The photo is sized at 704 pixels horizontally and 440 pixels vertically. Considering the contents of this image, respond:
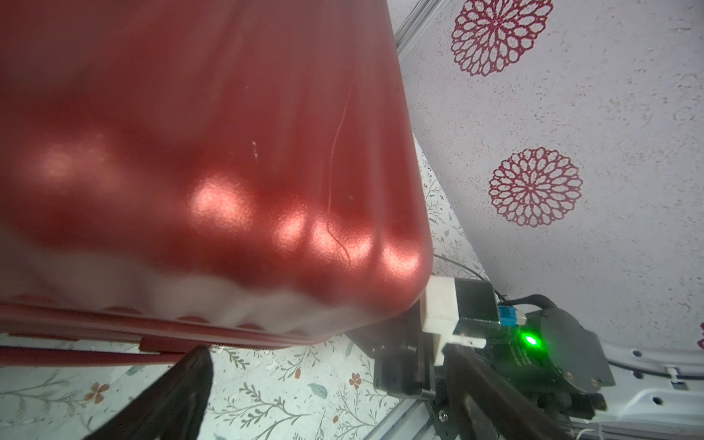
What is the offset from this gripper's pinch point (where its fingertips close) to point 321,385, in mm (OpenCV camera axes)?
(-17, 145, 210)

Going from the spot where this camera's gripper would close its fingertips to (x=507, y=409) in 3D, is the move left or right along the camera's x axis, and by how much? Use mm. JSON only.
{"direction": "right", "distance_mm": 44}

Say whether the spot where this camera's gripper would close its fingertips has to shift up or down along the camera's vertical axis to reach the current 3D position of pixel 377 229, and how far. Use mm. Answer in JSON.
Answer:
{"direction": "up", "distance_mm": 46}

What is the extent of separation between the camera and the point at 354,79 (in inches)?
4.79

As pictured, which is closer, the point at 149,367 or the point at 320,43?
the point at 320,43

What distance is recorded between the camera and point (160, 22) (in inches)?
3.38

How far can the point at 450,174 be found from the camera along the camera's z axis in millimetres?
714

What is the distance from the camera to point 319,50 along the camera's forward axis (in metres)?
0.12

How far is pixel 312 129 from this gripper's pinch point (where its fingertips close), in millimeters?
85

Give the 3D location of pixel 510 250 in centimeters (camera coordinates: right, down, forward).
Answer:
(45.1, 7.9, 62.7)

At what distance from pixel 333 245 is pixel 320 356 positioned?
27.8 centimetres

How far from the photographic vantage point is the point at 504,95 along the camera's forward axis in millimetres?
587

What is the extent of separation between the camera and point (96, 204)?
69mm

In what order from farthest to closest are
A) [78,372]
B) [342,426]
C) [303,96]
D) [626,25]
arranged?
[626,25]
[342,426]
[78,372]
[303,96]

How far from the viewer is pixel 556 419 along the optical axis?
0.663 ft

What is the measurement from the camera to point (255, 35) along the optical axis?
0.342 ft

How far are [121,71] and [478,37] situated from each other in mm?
782

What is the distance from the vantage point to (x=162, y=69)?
0.262 ft

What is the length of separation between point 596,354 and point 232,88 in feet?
1.05

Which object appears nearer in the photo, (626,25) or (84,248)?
(84,248)

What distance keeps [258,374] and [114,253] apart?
252 millimetres

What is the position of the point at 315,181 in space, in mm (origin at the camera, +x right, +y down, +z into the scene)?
(-8, -13, 94)

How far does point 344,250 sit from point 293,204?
0.03 meters

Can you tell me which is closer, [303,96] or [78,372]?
[303,96]

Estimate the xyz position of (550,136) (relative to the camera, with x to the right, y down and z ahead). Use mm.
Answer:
(472, -168, 535)

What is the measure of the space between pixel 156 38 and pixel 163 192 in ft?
0.17

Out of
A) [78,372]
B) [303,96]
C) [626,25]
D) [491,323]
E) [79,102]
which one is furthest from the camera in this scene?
[626,25]
